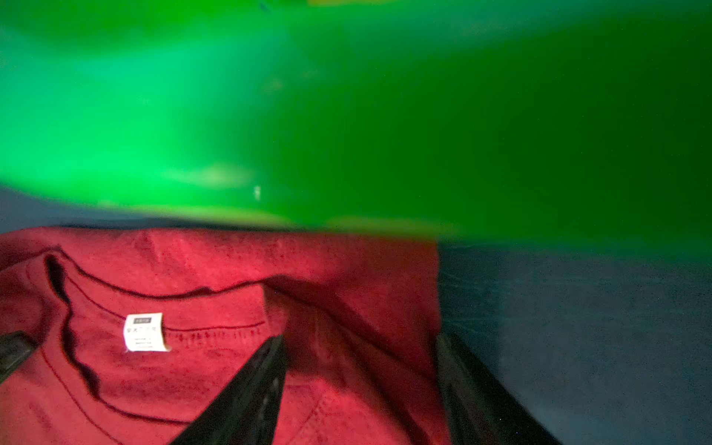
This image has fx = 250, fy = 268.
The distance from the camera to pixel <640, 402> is 3.5 inches.
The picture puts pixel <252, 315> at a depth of 4.4 inches.
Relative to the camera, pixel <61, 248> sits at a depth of 5.6 inches.
